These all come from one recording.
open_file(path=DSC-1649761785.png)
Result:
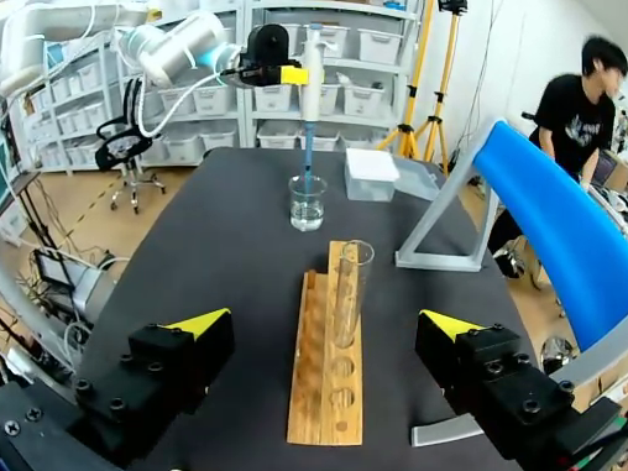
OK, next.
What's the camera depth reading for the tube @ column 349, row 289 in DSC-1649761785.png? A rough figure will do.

7 in.

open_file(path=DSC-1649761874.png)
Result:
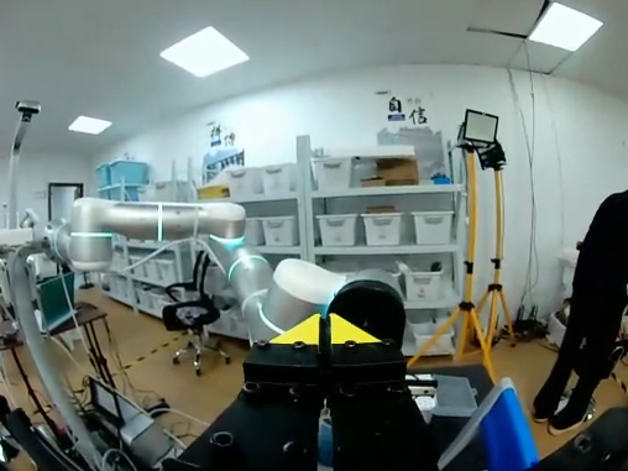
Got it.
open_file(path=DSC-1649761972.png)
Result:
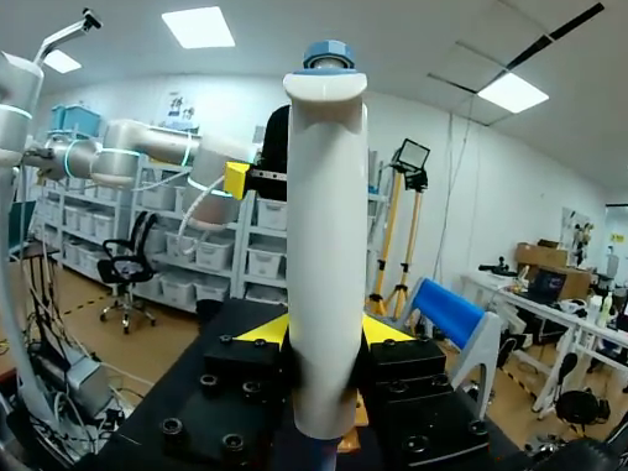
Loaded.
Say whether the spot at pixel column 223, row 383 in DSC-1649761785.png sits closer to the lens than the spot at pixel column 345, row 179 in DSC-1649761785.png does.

Yes.

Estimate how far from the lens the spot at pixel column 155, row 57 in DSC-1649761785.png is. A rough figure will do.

13 in.

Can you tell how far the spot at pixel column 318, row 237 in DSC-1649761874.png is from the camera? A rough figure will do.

80 in.

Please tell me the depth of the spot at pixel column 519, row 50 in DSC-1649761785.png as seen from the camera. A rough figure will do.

56 in.

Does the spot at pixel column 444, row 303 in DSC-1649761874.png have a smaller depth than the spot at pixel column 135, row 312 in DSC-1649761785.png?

No.

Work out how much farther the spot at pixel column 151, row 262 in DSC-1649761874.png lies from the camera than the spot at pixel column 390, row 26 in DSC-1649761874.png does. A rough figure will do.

43 in.

